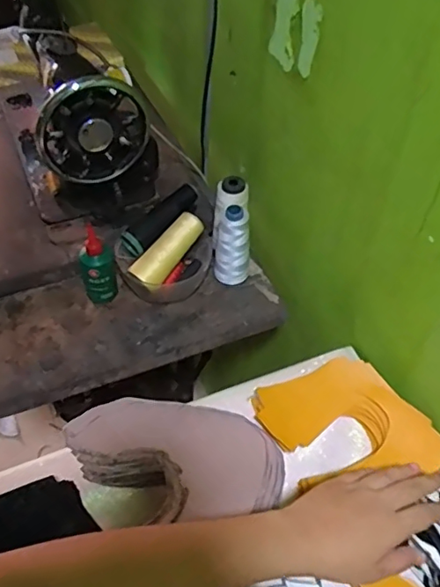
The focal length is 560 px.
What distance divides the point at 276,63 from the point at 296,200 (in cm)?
16.2

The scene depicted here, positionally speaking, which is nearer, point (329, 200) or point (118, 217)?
point (329, 200)

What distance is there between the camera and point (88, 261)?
2.205 feet

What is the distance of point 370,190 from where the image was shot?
0.562 metres

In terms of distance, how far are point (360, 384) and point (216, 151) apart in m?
0.439

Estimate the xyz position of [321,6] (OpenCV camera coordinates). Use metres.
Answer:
(0.098, -0.278, 0.555)

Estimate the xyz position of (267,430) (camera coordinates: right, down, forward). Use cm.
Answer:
(4.8, 14.1, 57.4)

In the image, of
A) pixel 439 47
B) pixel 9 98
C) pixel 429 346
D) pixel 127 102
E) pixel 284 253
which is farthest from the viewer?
pixel 9 98

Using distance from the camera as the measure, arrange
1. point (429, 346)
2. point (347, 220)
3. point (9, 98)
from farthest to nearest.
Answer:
point (9, 98)
point (347, 220)
point (429, 346)

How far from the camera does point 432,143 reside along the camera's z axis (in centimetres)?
47.3

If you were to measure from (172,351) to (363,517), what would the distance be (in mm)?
320

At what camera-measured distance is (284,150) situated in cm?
70.8

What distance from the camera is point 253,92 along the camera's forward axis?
0.746 m

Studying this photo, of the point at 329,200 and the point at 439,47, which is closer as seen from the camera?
the point at 439,47

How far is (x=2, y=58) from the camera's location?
111.3 centimetres

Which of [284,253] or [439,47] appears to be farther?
[284,253]

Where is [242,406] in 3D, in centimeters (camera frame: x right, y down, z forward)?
(2.4, 12.5, 61.7)

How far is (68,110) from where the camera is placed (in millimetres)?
640

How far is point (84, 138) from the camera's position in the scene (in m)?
0.678

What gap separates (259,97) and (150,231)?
226mm

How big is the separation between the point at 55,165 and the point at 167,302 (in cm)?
22.6

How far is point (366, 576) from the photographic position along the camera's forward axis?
430 mm

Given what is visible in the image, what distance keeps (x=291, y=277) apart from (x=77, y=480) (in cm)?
41.5
